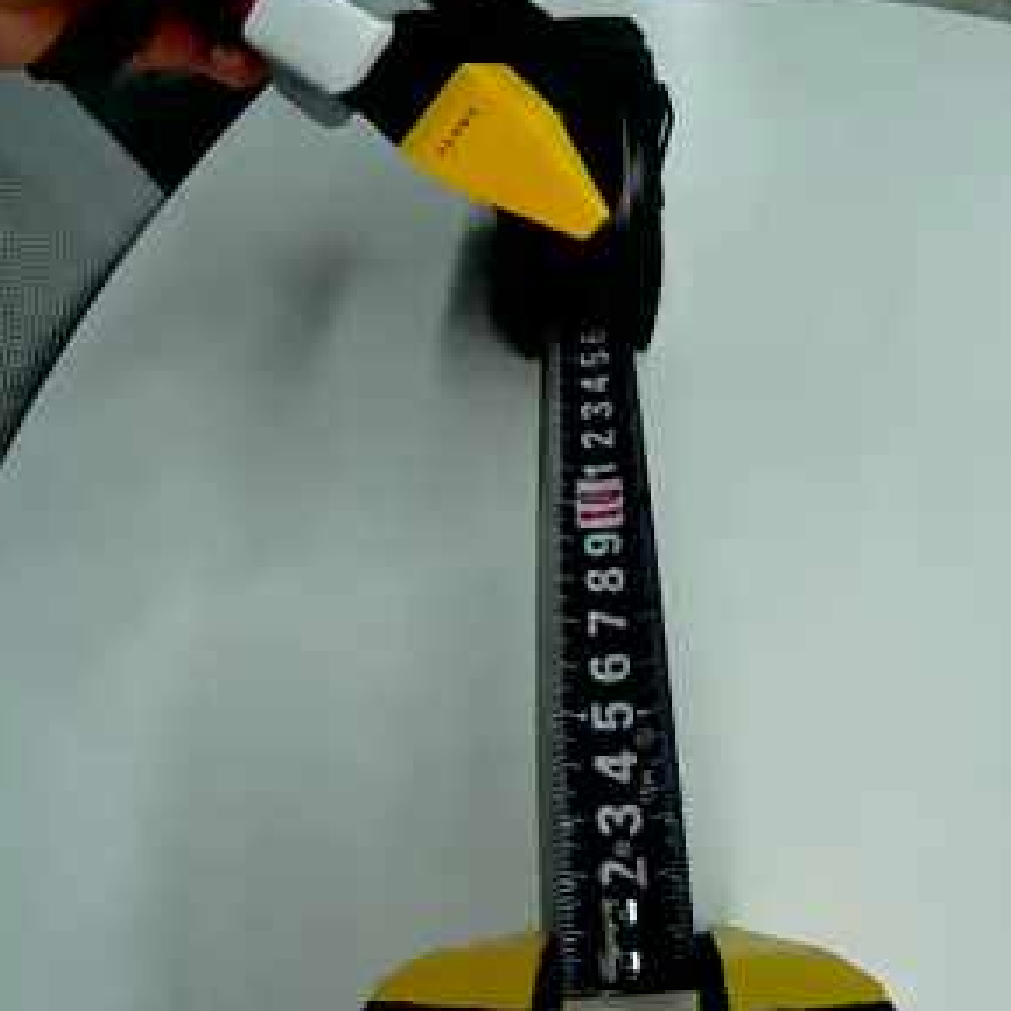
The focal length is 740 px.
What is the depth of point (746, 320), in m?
0.21
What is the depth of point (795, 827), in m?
0.14
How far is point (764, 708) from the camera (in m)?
0.15
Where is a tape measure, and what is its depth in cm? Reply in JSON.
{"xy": [617, 844], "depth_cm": 12.1}
